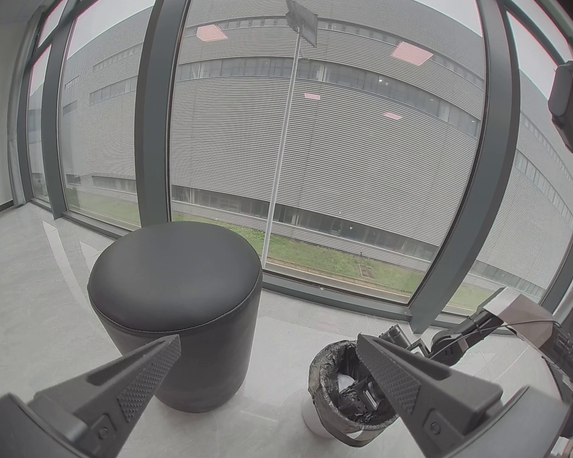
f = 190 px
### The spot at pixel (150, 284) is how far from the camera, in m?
0.217 meters

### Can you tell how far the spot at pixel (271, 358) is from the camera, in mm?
567 millimeters

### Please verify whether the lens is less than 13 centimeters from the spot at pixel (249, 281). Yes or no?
no

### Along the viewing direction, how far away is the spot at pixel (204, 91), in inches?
26.9 inches

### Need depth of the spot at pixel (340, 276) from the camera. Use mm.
911 millimeters

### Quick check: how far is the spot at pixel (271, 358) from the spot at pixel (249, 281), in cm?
46.3 centimeters

